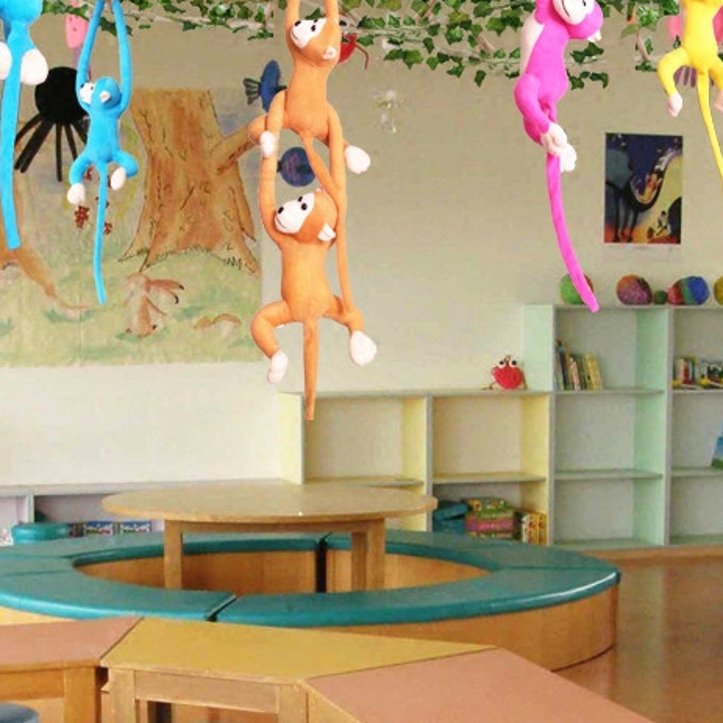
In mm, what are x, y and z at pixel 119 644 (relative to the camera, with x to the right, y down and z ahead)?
(-633, 740, 3963)

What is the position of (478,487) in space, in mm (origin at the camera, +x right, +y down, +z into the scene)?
(786, 849, 10094)

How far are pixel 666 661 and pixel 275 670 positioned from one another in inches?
144

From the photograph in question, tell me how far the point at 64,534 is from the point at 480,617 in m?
3.34

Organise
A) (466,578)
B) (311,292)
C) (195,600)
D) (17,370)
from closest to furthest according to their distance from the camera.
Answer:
1. (311,292)
2. (195,600)
3. (466,578)
4. (17,370)

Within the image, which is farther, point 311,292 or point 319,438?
point 319,438

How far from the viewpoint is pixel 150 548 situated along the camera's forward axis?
7.46 meters

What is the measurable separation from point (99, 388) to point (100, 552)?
85.9 inches

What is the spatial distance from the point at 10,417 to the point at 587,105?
14.0 ft

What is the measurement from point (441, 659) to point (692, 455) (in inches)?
277

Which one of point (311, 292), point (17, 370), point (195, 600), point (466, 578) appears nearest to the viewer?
point (311, 292)

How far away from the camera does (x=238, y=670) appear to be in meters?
3.65

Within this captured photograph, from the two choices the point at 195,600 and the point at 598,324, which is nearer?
the point at 195,600

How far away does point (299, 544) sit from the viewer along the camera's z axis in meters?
7.67

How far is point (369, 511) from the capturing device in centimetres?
667

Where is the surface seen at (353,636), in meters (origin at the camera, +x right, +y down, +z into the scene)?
(-0.02, 0.74, 4.06)

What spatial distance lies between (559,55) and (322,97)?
424 mm

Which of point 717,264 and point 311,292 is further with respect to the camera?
point 717,264

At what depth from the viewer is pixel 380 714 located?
3.24 m

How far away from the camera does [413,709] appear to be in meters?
3.28

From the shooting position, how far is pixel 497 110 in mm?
10066

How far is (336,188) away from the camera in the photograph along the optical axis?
2545mm

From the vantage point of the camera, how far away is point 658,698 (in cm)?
614
